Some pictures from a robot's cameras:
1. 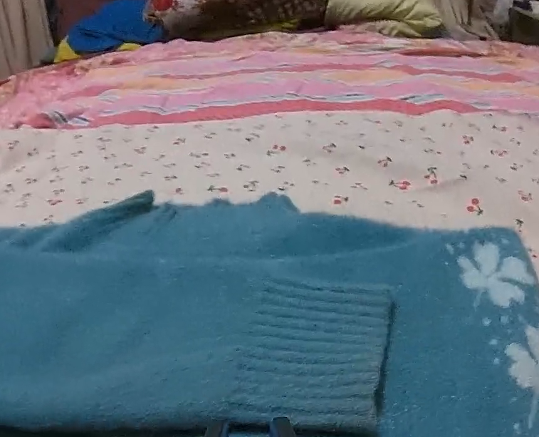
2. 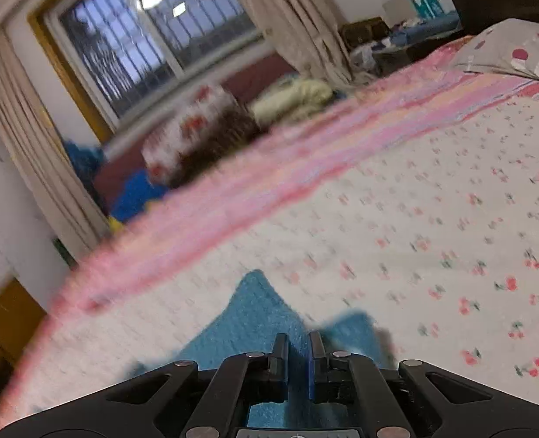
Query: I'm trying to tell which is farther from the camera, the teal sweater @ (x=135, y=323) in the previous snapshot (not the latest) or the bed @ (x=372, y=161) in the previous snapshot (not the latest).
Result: Of the teal sweater @ (x=135, y=323) in the previous snapshot (not the latest) and the bed @ (x=372, y=161) in the previous snapshot (not the latest), the more remote from the camera is the bed.
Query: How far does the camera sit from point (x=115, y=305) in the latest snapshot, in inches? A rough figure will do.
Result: Along the camera's viewing axis, point (x=115, y=305) in the latest snapshot is 22 inches out.
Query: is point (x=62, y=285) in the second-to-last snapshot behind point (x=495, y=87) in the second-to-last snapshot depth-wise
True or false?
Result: False
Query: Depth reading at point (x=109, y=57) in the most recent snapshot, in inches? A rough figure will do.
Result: The range from the camera to point (x=109, y=57) in the most recent snapshot is 78 inches.
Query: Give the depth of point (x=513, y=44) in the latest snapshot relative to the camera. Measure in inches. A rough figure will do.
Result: Judging by eye, point (x=513, y=44) in the latest snapshot is 19 inches from the camera.
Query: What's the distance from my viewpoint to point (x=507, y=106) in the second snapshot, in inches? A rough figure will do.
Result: The z-distance from the camera to point (x=507, y=106) in the second snapshot is 16 inches.
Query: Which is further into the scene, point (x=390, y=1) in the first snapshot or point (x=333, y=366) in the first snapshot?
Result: Between point (x=333, y=366) in the first snapshot and point (x=390, y=1) in the first snapshot, the one that lies farther from the camera is point (x=390, y=1) in the first snapshot.
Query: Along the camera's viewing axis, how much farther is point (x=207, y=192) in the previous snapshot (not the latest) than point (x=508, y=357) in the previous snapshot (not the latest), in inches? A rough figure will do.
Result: Relative to point (x=508, y=357) in the previous snapshot (not the latest), point (x=207, y=192) in the previous snapshot (not the latest) is further back by 8 inches.
